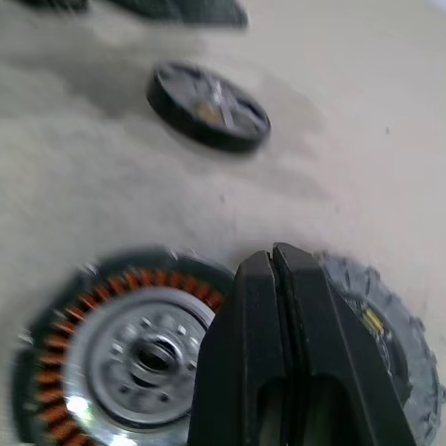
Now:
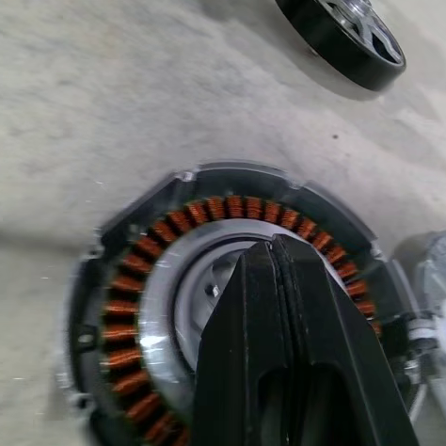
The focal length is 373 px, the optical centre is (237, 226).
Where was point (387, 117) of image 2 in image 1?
[266, 170]
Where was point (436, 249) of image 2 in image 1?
hidden
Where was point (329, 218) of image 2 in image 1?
[206, 270]
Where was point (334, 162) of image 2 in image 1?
[223, 219]
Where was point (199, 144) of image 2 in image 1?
[108, 232]
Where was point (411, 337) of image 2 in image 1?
hidden
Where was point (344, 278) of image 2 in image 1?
hidden
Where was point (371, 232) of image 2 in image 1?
hidden
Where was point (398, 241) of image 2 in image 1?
hidden
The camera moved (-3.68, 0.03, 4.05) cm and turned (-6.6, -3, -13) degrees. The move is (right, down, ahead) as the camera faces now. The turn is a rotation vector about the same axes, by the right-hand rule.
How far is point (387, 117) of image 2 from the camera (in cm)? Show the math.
Same point in image 1: (266, 170)
Lens distortion: small
Without the rotation = (266, 170) rotated by (6.6, 3, 13) degrees = (304, 135)
Parallax in x = 304 − 387 = -83 px
Pixels from centre = 304 − 237 = 67 px
Depth = (focal length × move right − pixels from centre × move ahead) / parallax = (373 × (-3.68) − 67 × 4.05) / (-83) = (-1372.64 − 271.35) / (-83) = -1643.99 / (-83) = 19.8 cm
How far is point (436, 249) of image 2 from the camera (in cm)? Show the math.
Same point in image 1: hidden, so can't triangulate
Estimated depth ≈ 13.3 cm
